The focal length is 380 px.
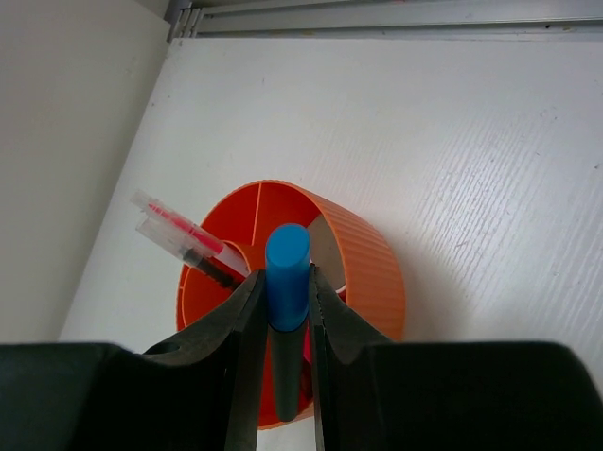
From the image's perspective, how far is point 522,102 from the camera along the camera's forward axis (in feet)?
0.799

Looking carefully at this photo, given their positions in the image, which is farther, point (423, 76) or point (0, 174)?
point (0, 174)

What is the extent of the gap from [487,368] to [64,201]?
68.2 centimetres

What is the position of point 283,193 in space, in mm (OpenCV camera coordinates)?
(-12, -21, 247)

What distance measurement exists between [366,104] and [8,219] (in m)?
0.544

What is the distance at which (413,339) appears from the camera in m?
0.253

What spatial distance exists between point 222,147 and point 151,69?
28.0cm

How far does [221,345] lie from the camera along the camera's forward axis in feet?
0.245

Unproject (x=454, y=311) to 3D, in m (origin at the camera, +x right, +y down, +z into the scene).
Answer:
(0.099, 0.056, 0.240)

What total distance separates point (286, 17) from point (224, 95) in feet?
0.380

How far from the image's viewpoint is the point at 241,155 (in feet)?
1.355

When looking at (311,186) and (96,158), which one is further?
(96,158)

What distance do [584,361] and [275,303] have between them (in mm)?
176

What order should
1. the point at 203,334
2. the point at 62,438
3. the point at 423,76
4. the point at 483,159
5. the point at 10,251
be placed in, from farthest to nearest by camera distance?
the point at 10,251
the point at 423,76
the point at 483,159
the point at 203,334
the point at 62,438

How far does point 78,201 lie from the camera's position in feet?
1.973

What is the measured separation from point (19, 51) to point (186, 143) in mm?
250

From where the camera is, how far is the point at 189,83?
1.717ft

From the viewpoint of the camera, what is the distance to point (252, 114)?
41.9 centimetres

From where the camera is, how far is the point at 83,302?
57.8 centimetres

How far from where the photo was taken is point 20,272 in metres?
0.580

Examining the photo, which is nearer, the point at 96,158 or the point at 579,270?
the point at 579,270

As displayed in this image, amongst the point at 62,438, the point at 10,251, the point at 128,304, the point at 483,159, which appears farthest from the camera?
the point at 10,251

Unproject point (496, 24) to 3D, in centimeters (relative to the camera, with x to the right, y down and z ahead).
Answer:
(14.5, -15.0, 27.5)
